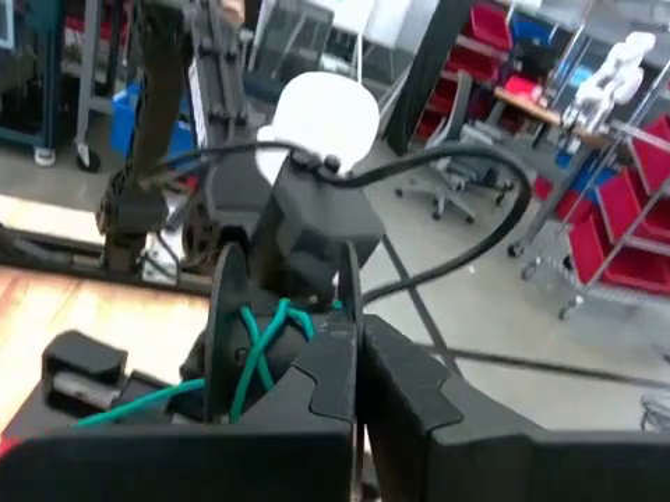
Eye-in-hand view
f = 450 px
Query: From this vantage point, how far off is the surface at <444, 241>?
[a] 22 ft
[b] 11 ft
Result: [b]
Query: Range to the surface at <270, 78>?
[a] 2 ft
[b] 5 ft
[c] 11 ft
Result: [c]
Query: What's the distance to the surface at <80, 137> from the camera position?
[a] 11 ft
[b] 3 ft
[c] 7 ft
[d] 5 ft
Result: [c]
